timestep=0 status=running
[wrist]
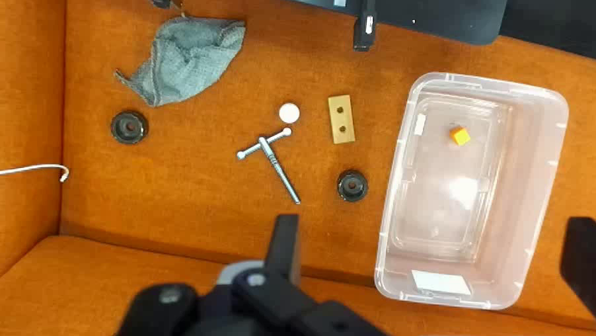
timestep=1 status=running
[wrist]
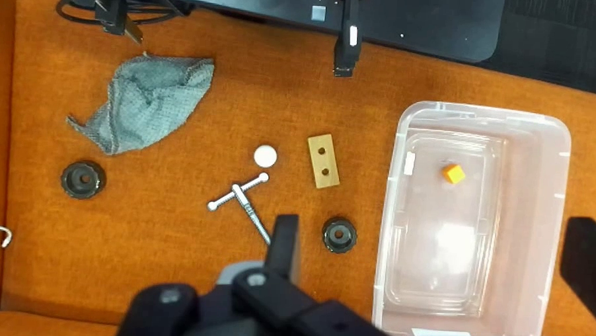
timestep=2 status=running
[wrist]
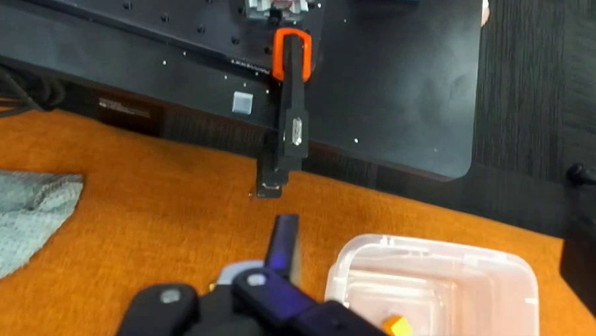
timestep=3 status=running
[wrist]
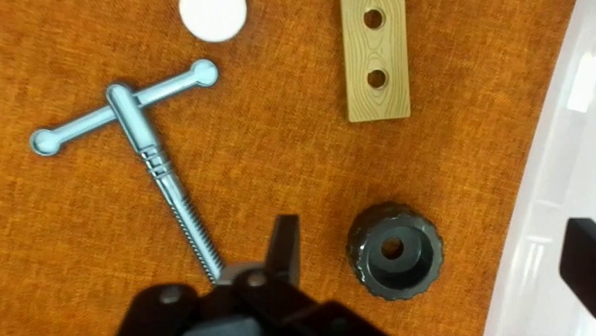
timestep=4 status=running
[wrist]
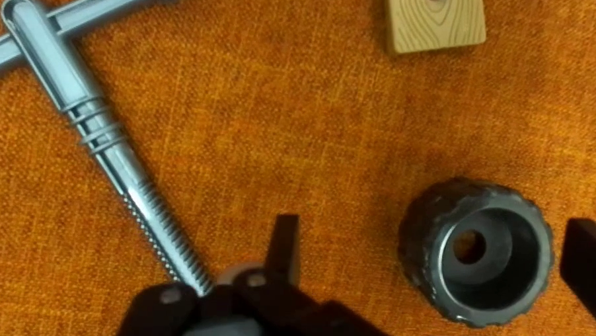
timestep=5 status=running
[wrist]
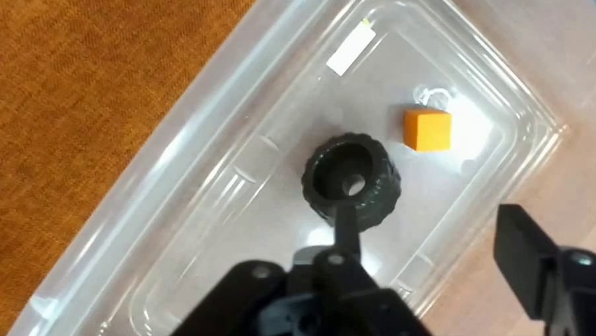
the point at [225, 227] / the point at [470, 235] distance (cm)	18.6
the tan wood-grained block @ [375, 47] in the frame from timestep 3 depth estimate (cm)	28.6
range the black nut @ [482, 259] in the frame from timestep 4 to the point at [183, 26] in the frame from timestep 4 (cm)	15.0
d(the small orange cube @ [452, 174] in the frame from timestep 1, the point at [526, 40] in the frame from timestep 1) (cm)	70.3
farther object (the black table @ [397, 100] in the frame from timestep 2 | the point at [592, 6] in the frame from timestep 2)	point at [592, 6] in the frame from timestep 2
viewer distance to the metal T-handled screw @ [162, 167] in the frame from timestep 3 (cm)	28.2
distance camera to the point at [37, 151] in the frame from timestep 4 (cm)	18.3
